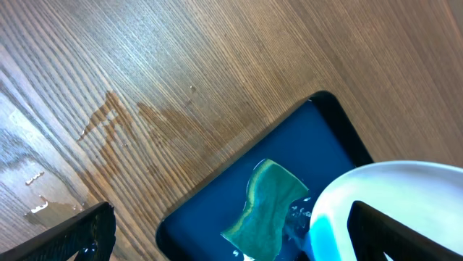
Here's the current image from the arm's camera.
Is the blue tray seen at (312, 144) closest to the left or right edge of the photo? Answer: right
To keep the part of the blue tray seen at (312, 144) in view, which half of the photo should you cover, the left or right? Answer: left
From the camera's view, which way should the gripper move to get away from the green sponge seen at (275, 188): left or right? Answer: left
